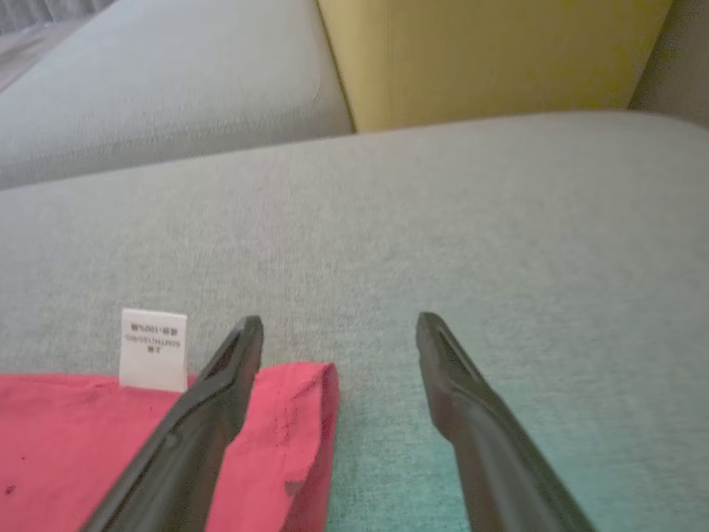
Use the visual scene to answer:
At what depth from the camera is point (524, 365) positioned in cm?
15.3

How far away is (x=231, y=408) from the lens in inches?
3.17

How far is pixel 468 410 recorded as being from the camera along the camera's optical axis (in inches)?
3.05

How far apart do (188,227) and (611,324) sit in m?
0.227

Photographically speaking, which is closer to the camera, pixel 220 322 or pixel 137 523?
pixel 137 523

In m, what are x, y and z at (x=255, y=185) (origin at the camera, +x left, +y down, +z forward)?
(0.069, -0.056, 0.266)

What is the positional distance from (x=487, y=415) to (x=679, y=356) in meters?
0.132

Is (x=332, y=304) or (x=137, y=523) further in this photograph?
(x=332, y=304)

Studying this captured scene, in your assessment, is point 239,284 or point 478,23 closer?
point 239,284

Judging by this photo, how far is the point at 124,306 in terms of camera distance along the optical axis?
18.4cm

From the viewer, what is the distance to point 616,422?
13.7cm

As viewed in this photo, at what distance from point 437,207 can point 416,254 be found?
0.144 feet

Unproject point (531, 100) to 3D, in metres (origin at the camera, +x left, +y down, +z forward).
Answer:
(-0.186, -0.174, 0.421)

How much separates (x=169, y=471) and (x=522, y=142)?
0.305m

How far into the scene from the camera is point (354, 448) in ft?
0.434

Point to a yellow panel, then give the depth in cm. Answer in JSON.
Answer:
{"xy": [488, 48], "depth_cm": 38.1}

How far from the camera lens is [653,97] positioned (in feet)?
1.436

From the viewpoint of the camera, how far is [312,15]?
2.519ft
